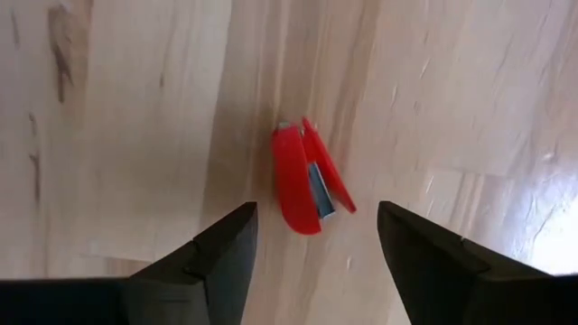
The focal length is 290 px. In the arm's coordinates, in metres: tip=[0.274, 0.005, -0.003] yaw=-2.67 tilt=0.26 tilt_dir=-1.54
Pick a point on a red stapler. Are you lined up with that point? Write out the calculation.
Red stapler: at (309, 181)
Going straight down, the gripper lands at: (323, 212)
Gap right in the picture: about -0.006 m
Gap up in the picture: about 0.012 m
Picture right, in the arm's axes = (cos(yaw), sin(yaw)) = (cos(-2.67), sin(-2.67)) = (-0.891, -0.454)
Picture up, in the arm's axes = (-sin(yaw), cos(yaw)) = (0.454, -0.891)
Move = gap right * picture right + gap up * picture up = -0.006 * (-0.891, -0.454) + 0.012 * (0.454, -0.891) = (0.011, -0.008) m
New position = tip + move = (0.274, 0.005) + (0.011, -0.008) = (0.285, -0.003) m
Length of the move = sqrt(0.011^2 + (-0.008)^2) = 0.014 m
Lined up (within 0.02 m)? 0.014 < 0.02, so yes
